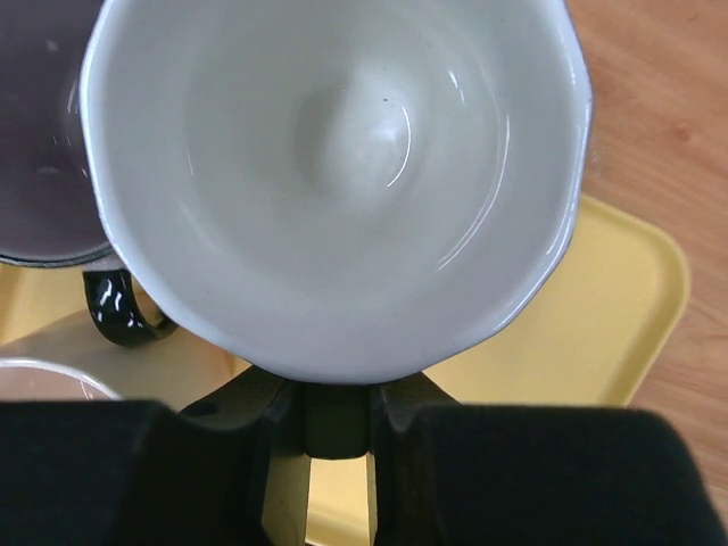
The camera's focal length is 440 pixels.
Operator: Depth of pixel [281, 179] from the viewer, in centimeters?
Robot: Looks like 10.9cm.
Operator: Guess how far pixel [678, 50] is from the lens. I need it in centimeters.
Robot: It's roughly 19.9cm from the lens.
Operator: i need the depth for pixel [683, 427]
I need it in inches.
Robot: That's 9.5in.
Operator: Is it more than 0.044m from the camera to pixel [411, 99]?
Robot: yes
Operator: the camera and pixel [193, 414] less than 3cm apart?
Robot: no
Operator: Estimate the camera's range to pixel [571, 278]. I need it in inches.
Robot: 8.6in from the camera.
